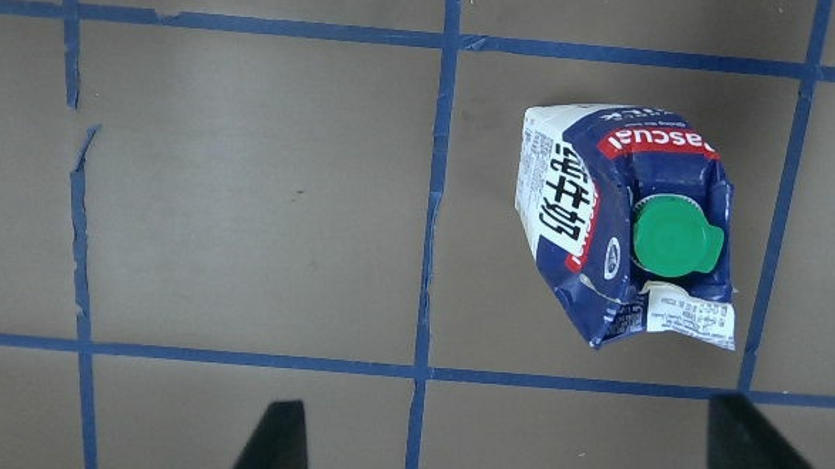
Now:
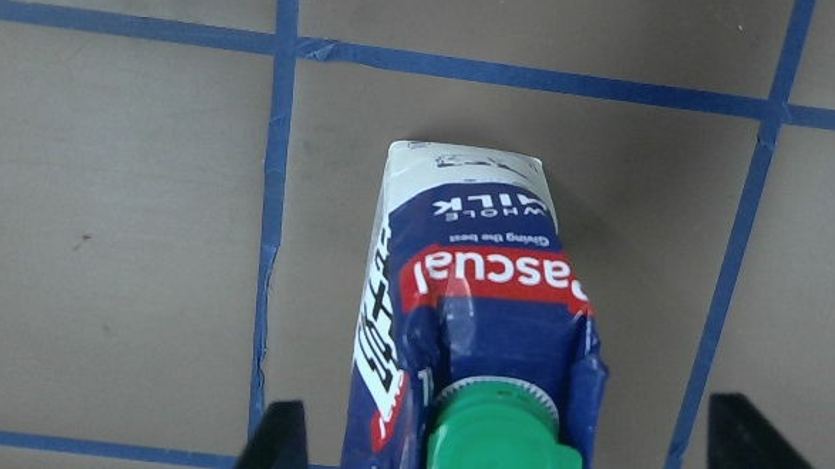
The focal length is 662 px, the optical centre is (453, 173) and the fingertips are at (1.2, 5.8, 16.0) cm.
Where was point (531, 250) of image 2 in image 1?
[676, 128]
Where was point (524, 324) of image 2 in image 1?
[680, 164]
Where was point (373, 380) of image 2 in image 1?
[561, 238]
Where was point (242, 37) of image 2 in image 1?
[419, 36]
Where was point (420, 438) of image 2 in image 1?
[628, 227]
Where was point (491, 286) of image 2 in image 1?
[657, 145]
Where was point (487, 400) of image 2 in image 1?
[666, 201]
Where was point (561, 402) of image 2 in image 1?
[705, 207]
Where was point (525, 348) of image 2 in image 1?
[683, 177]
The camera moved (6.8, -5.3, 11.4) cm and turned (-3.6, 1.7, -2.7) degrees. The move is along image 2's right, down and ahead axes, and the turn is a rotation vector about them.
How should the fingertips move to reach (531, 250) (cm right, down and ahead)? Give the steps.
Match in image 1: (676, 128)
Lens distortion: small
Corrected for the turn = (676, 128) rotated by (3.6, -1.7, 2.7) degrees = (658, 97)
Shift in y = 97 - 250 = -153 px
Pixels from centre = 97 - 173 = -76 px
Depth = (focal length * move down - pixels from centre * move ahead) / shift = (662 * (-5.3) - (-76) * 11.4) / (-153) = (-3508.6 - (-866.4)) / (-153) = -2642.2 / (-153) = 17.3 cm
Right of the camera = (x - centre x) * depth / focal length = (531 - 453) * 17.3 / 662 = 2.0 cm
Down from the camera = (y - centre y) * depth / focal length = (250 - 173) * 17.3 / 662 = 2.0 cm
From the fingertips = (right, down, depth) - fingertips = (2.0, 2.0, 17.3) - (1.2, 5.8, 16.0) = (0.8, -3.8, 1.3) cm
Between the fingers? no
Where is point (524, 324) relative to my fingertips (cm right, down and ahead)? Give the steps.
Match in image 1: (680, 164)
Lens distortion: small
Corrected for the turn = (680, 164) rotated by (3.6, -1.7, 2.7) degrees = (660, 133)
Shift in y = 133 - 324 = -191 px
Pixels from centre = 133 - 173 = -40 px
Depth = (focal length * move down - pixels from centre * move ahead) / shift = (662 * (-5.3) - (-40) * 11.4) / (-191) = (-3508.6 - (-456)) / (-191) = -3052.6 / (-191) = 16.0 cm
Right of the camera = (x - centre x) * depth / focal length = (524 - 453) * 16.0 / 662 = 1.7 cm
Down from the camera = (y - centre y) * depth / focal length = (324 - 173) * 16.0 / 662 = 3.6 cm
From the fingertips = (right, down, depth) - fingertips = (1.7, 3.6, 16.0) - (1.2, 5.8, 16.0) = (0.5, -2.2, 0.0) cm
Between the fingers? no
